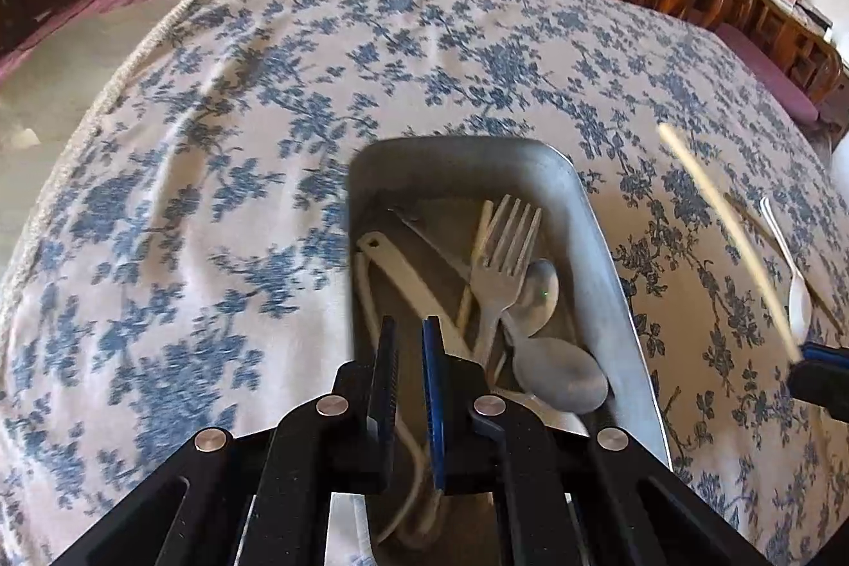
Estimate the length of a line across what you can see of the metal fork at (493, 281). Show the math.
True size ≈ 2.8 cm
Edges: (470, 271), (519, 292)
Size in the image = sqrt((519 - 470)^2 + (292 - 271)^2) = 53 px
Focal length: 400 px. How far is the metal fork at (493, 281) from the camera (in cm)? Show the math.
Depth = focal length * true size / size in the image = 400 * 2.8 / 53 = 21.1 cm
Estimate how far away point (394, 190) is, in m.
0.229
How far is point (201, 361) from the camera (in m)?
0.182
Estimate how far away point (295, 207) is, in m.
0.244
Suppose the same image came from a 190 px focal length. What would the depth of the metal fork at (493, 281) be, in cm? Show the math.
Depth = focal length * true size / size in the image = 190 * 2.8 / 53 = 10.0 cm
